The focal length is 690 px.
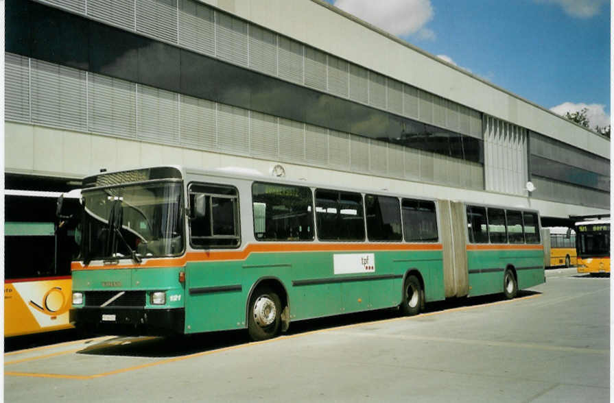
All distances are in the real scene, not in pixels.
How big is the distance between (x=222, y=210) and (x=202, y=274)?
1.21 meters

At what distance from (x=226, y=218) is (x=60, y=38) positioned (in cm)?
907

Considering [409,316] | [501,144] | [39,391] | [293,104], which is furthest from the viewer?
[501,144]

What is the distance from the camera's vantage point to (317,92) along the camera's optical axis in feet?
89.0

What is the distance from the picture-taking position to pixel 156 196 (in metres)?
10.8

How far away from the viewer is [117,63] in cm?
1933

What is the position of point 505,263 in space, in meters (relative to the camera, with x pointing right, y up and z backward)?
(6.13, -1.91, -21.28)

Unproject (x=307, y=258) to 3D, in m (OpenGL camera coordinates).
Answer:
(0.01, -1.10, -13.45)

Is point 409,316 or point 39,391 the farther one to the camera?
point 409,316

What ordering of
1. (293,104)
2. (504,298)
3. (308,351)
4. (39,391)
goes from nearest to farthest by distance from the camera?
(39,391), (308,351), (504,298), (293,104)

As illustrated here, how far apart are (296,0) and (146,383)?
784 inches

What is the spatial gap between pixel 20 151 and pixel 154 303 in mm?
8346

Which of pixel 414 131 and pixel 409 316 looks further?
pixel 414 131

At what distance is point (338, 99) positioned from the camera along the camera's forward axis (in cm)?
2822

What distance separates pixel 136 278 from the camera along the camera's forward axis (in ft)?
34.7

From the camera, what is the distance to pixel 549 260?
46.5 meters

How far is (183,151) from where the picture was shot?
70.1ft

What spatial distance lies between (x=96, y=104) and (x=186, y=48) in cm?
388

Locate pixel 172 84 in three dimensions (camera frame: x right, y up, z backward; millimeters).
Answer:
(-4093, 3560, -21031)

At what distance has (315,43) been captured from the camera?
26.8 metres

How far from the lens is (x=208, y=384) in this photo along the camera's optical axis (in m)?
8.11

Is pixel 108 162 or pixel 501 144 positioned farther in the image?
pixel 501 144

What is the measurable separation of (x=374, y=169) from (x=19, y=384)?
23.3 meters
